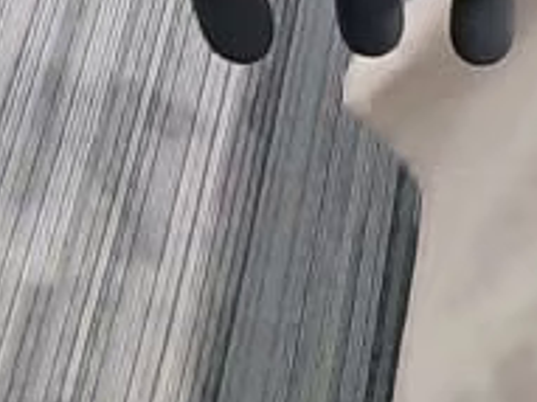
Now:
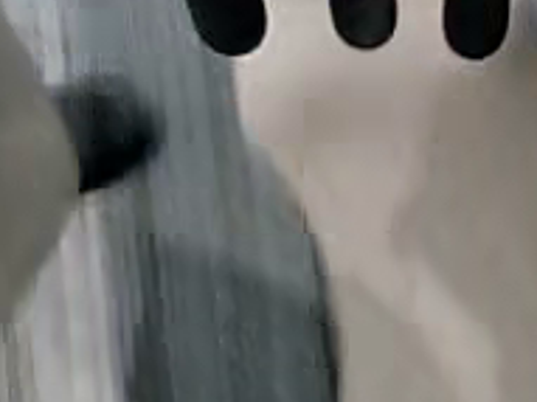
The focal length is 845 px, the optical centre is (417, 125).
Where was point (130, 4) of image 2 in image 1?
[339, 74]
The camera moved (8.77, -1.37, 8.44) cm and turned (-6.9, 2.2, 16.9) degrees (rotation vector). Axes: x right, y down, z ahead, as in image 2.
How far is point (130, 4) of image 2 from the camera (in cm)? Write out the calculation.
Match in image 1: (339, 74)
Lens distortion: small
Corrected for the turn = (339, 74) rotated by (6.9, -2.2, -16.9) degrees = (279, 2)
Parallax in x = 279 - 130 = 149 px
Pixels from centre = 279 - 417 = -138 px
Depth = (focal length * move right - pixels from centre * move ahead) / parallax = (845 * 8.77 - (-138) * 8.44) / 149 = (7410.65 - (-1164.72)) / 149 = 8575.37 / 149 = 57.6 cm
